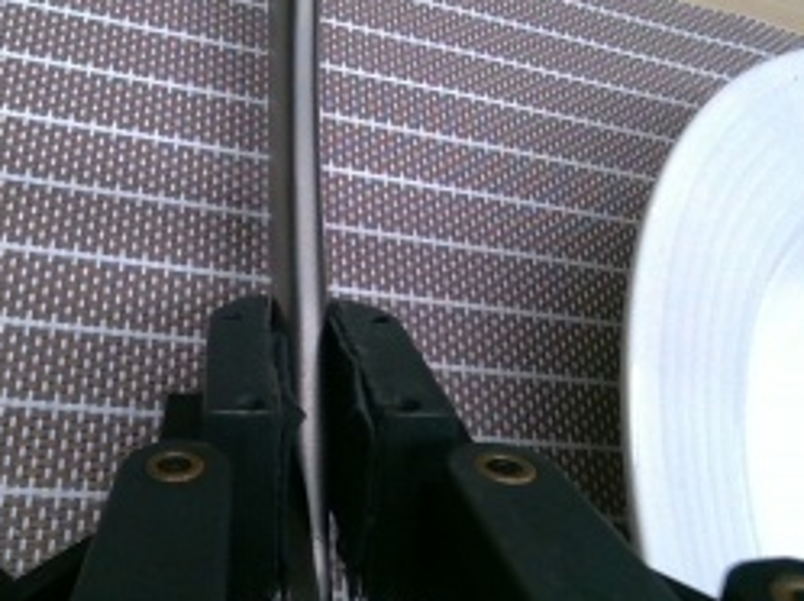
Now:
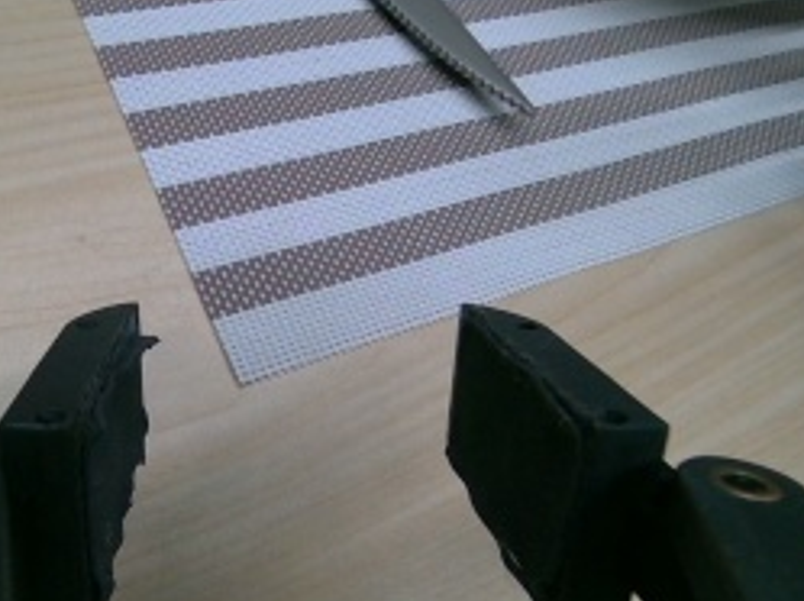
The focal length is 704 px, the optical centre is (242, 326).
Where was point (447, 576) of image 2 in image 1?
out of view
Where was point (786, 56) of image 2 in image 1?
out of view
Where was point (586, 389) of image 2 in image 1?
on the gripper
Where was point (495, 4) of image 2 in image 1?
out of view
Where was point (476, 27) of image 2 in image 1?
out of view
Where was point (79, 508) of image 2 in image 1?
on the gripper
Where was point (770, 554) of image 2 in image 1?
on the gripper
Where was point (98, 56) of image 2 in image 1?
out of view
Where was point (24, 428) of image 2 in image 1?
on the gripper
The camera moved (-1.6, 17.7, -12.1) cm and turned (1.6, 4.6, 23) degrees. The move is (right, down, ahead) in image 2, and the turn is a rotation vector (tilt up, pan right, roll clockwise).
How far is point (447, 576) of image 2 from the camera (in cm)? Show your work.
Match in image 1: out of view, so can't triangulate
Estimated depth ≈ 12.3 cm
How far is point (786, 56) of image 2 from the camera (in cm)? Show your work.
Match in image 1: out of view, so can't triangulate
Estimated depth ≈ 22.3 cm
